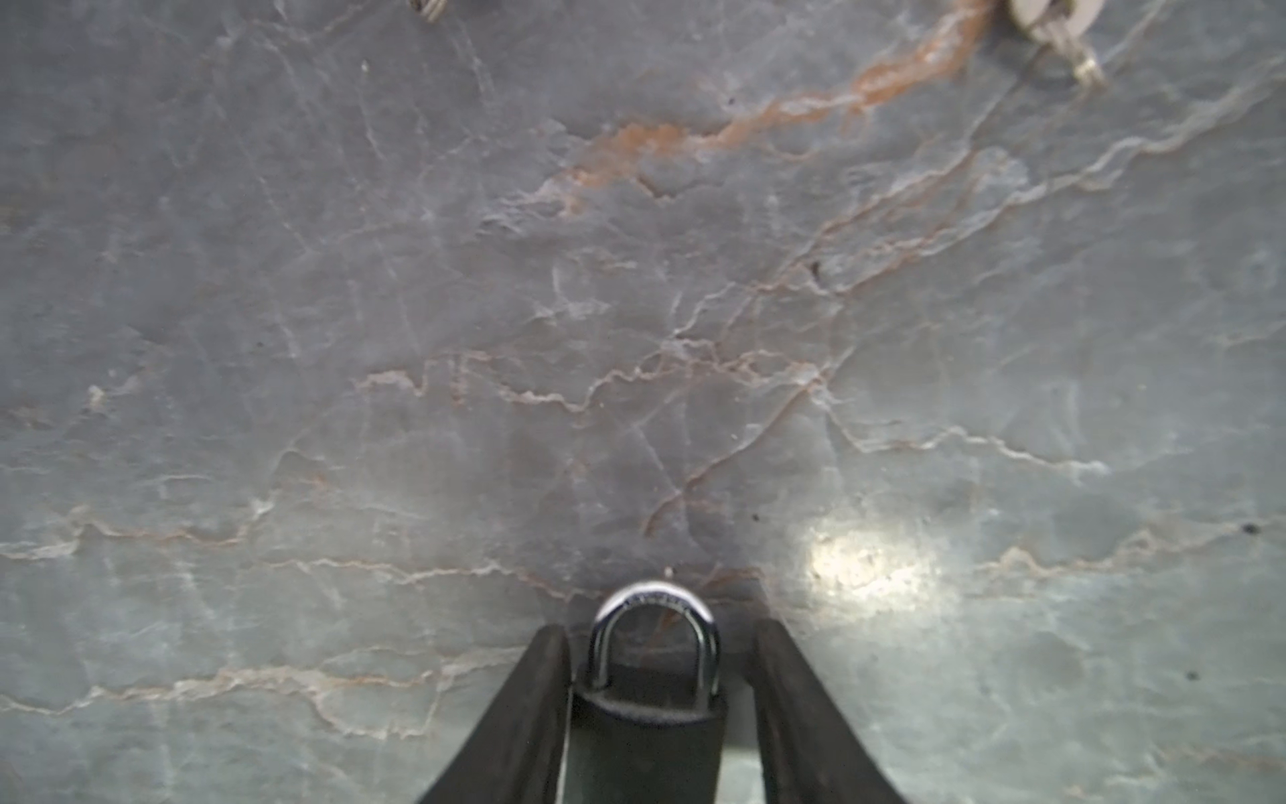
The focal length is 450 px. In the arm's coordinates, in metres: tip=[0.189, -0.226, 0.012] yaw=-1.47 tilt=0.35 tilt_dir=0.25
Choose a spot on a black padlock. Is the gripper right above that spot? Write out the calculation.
Black padlock: pixel (644, 738)
Spot straight below the gripper: (648, 641)
Offset right in the image ≈ -0.001 m
Offset up in the image ≈ -0.011 m
Image right, in the arm's axes = (cos(yaw), sin(yaw)) = (cos(-1.47), sin(-1.47)) = (0.101, -0.995)
Image up, in the arm's axes = (-sin(yaw), cos(yaw)) = (0.995, 0.101)
Move = offset right * image right + offset up * image up = -0.001 * (0.101, -0.995) + (-0.011) * (0.995, 0.101) = (-0.011, 0.000) m
Target = tip + move = (0.189, -0.226) + (-0.011, 0.000) = (0.178, -0.226) m
Length of the move = sqrt((-0.011)^2 + 0.000^2) = 0.011 m
Lined up (within 0.02 m)? 0.011 < 0.02, so yes
